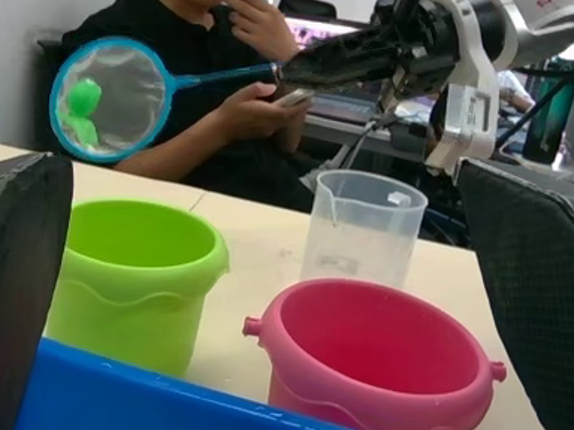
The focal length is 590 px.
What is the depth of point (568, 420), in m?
0.068
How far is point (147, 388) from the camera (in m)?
0.221
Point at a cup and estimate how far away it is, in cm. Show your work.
Pixel: (387, 215)
Opposite edges: (311, 221), (414, 239)
Apparent size = sqrt((414 - 311)^2 + (239 - 221)^2) = 105 px
Real size: about 6.5 cm
Distance from the camera = focal length * real size / apparent size = 590 * 6.5 / 105 = 36.5 cm
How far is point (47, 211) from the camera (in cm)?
8.4
